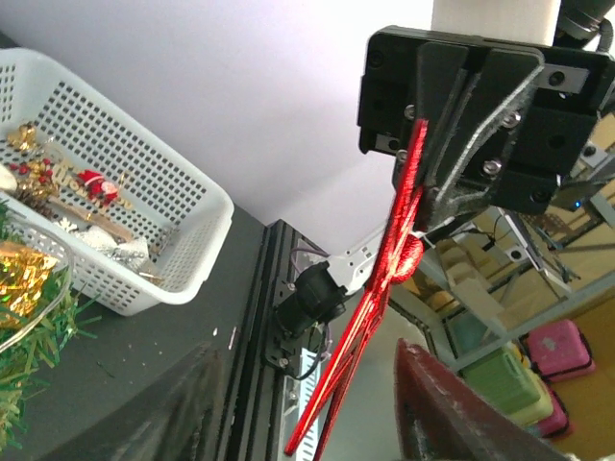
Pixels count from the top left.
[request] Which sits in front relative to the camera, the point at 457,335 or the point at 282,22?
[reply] point at 282,22
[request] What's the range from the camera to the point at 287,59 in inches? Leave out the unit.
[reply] 28.7
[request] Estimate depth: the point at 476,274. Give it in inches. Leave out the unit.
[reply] 98.5
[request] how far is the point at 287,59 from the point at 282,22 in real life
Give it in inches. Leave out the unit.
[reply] 2.5
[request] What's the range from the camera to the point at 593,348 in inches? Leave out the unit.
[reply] 98.5
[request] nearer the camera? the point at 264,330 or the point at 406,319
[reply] point at 264,330
